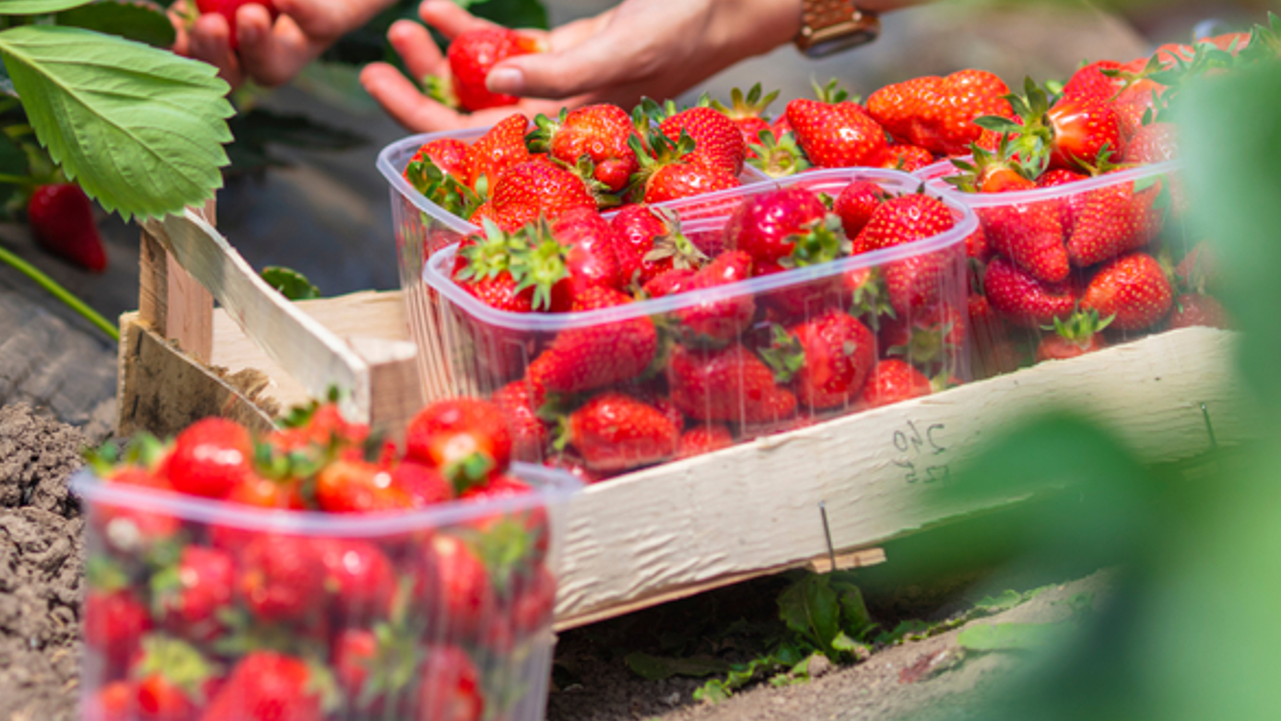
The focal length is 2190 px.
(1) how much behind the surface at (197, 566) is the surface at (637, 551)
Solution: About 10.6 centimeters
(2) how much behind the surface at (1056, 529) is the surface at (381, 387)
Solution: About 17.2 centimeters
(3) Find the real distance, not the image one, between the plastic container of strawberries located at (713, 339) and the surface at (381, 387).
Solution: About 11.5 centimeters
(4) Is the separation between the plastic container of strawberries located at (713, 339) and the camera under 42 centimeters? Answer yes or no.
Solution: No
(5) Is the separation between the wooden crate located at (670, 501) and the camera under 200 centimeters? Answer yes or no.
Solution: Yes
